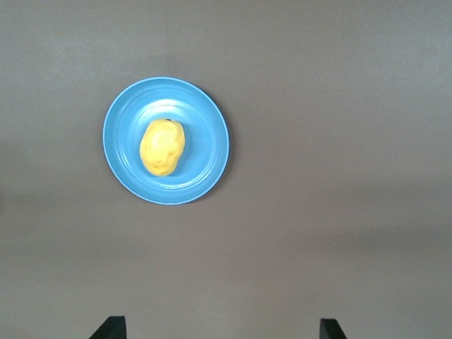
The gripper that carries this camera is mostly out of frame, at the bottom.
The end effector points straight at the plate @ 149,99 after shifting 5.5 in to the left and 7.3 in up.
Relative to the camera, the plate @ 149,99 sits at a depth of 20.5 in.
